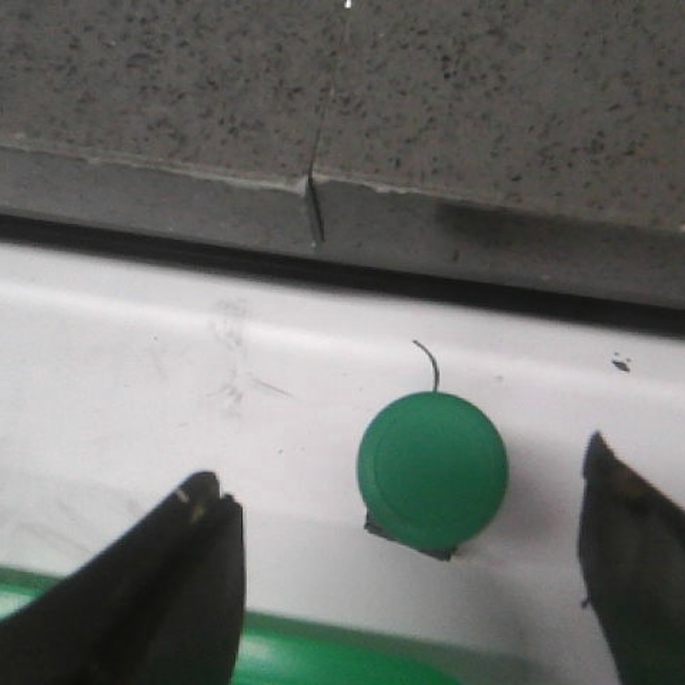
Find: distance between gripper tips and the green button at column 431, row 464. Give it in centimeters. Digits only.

6.6

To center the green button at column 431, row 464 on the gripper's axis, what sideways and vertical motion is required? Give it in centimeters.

right by 0.6, down by 2.7

